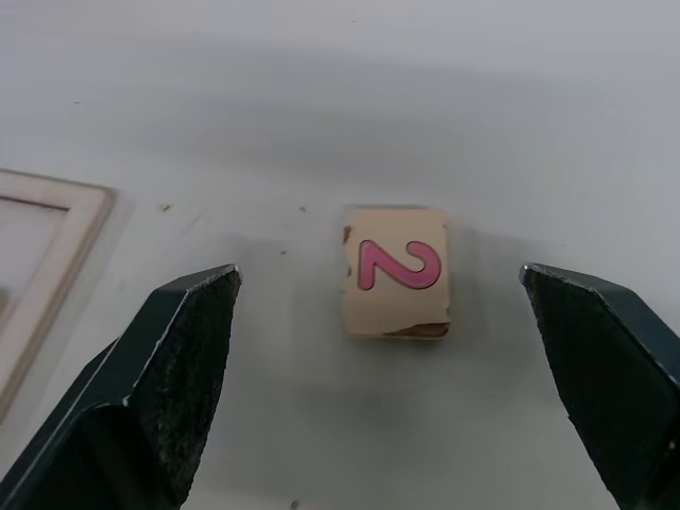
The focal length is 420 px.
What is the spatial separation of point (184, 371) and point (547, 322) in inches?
2.94

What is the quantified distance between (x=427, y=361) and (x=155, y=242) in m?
0.082

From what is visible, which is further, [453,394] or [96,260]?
[96,260]

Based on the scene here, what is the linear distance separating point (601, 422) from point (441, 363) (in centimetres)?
3.6

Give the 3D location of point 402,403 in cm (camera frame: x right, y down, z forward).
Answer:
(1.4, 3.5, 9.7)

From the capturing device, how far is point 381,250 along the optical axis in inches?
4.46

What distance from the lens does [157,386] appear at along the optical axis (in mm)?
60

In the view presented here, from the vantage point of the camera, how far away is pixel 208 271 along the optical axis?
100 millimetres

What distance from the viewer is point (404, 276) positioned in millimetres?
109

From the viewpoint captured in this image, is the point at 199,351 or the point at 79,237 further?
the point at 79,237

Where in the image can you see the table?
[424,96]

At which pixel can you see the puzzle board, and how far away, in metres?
[49, 214], 0.123 metres

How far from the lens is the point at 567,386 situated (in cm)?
8.0

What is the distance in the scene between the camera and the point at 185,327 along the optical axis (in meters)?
0.069

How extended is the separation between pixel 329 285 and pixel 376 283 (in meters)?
0.012

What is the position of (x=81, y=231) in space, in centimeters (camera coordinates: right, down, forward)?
(-7.6, -0.7, 12.0)

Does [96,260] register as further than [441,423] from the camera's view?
Yes

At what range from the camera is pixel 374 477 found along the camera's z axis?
8.8 cm

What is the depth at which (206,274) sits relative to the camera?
9.3 centimetres
